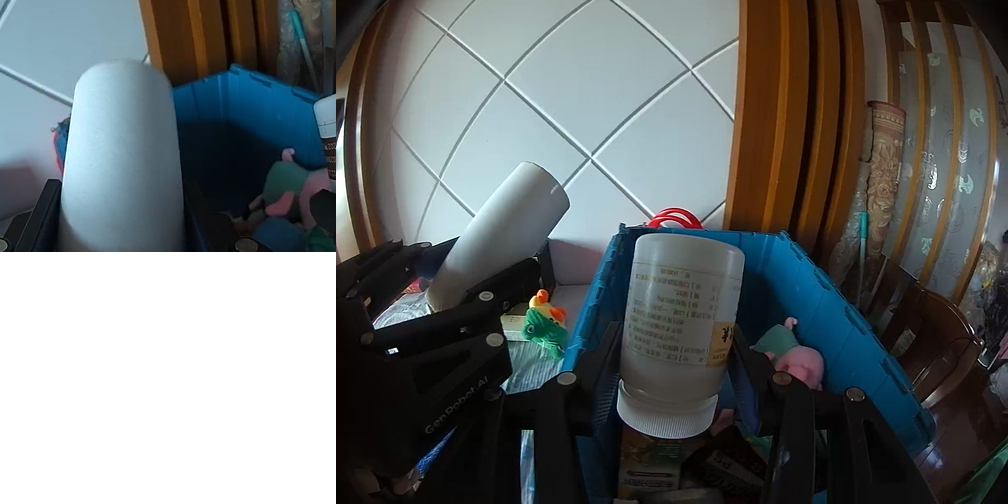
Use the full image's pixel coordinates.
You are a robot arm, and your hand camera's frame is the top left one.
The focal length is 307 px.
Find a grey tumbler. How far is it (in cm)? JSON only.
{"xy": [123, 190], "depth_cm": 9.0}
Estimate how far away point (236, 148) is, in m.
0.674
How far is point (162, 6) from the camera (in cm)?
76.1
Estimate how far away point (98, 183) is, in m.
0.092
